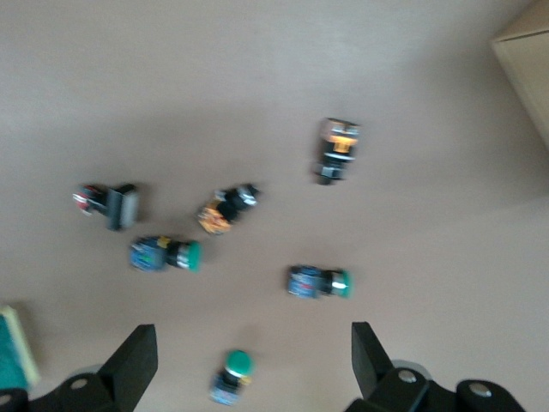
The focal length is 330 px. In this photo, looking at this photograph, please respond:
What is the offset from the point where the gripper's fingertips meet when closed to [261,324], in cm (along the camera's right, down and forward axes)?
(-1.1, 10.8, 31.0)

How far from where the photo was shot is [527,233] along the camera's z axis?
46.4cm

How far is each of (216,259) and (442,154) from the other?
317 mm

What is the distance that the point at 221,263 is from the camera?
1.431ft

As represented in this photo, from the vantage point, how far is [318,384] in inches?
20.46

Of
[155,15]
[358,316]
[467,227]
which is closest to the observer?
[155,15]

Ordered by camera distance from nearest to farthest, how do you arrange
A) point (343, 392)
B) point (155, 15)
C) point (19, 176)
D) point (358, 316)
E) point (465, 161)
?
point (155, 15)
point (19, 176)
point (465, 161)
point (358, 316)
point (343, 392)

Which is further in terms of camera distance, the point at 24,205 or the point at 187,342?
the point at 187,342

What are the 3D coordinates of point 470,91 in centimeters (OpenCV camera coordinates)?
(23.1, -13.8, 39.2)

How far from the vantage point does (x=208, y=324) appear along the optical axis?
0.47 metres

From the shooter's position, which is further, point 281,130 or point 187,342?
point 187,342

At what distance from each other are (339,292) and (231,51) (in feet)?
1.05

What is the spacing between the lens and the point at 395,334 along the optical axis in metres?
0.50

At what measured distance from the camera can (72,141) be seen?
0.37 metres

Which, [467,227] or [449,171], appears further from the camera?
[467,227]

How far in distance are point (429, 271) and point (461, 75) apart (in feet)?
0.85

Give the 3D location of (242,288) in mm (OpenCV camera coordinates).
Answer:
(-47, 111, 451)

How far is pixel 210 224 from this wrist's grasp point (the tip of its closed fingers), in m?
0.24

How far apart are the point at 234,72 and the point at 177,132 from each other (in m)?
0.09

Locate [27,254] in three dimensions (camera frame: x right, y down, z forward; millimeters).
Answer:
(-309, 59, 408)

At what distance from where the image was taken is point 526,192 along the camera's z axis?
0.44m

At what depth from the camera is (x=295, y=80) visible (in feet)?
1.22

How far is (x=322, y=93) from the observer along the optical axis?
0.38m

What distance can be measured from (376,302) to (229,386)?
242 millimetres

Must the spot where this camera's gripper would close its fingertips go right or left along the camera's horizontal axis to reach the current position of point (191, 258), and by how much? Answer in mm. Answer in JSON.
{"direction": "left", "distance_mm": 92}

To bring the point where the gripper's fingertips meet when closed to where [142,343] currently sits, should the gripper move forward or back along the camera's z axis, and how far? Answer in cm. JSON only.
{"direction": "back", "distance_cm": 3.1}

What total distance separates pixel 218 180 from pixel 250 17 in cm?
18.1
